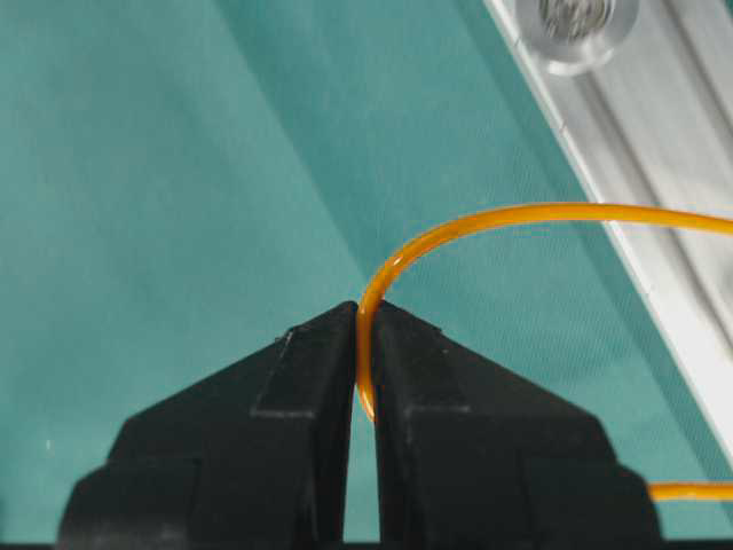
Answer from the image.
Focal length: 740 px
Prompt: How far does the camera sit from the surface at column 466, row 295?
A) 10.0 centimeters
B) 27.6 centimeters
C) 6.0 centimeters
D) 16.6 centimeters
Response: B)

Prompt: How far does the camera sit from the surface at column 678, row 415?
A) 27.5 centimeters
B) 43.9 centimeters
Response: A)

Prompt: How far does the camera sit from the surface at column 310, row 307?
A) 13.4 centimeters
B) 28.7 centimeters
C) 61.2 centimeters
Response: B)

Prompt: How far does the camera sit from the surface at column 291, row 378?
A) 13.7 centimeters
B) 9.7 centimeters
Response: B)

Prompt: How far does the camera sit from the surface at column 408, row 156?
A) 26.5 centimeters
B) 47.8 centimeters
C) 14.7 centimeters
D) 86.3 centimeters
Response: A)

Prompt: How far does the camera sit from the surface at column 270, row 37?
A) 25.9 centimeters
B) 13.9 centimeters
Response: A)

